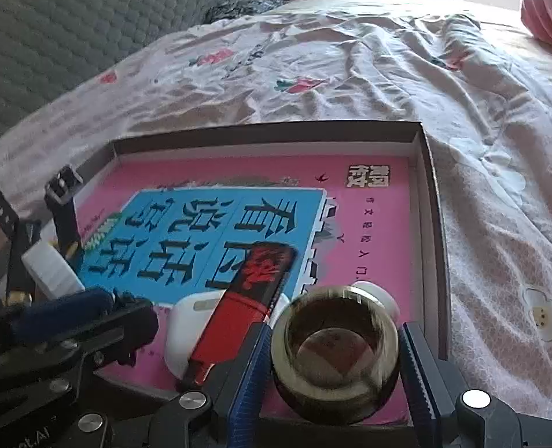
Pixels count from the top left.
* **shallower of the spot at x=303, y=66 and the spot at x=261, y=391:** the spot at x=261, y=391
* **measured depth of the spot at x=150, y=273:** 21 centimetres
* **the spot at x=273, y=304 distance from lens:** 14 centimetres
* **nearer item, the spot at x=438, y=307 vs the spot at x=223, y=162:** the spot at x=438, y=307
* **the spot at x=539, y=303 depth from viewpoint:** 15 centimetres
* **dist the spot at x=438, y=307 to the spot at x=303, y=66:** 45 centimetres
* **d(the spot at x=273, y=304, the spot at x=150, y=273):** 10 centimetres
